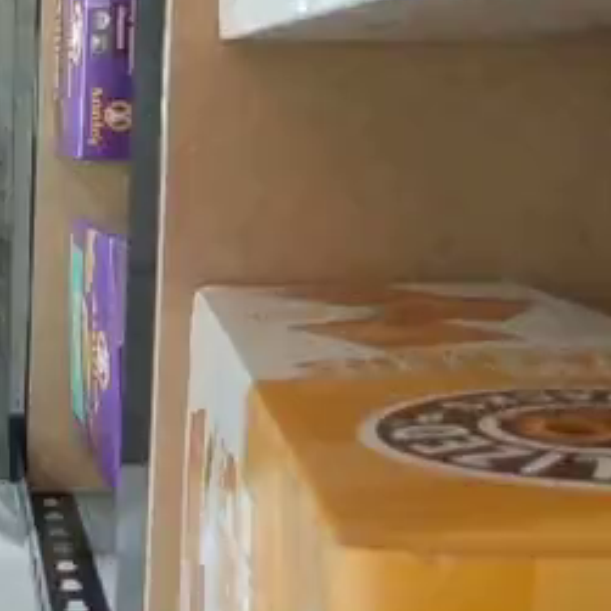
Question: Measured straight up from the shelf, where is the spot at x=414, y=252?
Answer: 0 mm.

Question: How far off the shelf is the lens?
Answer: 325 mm.

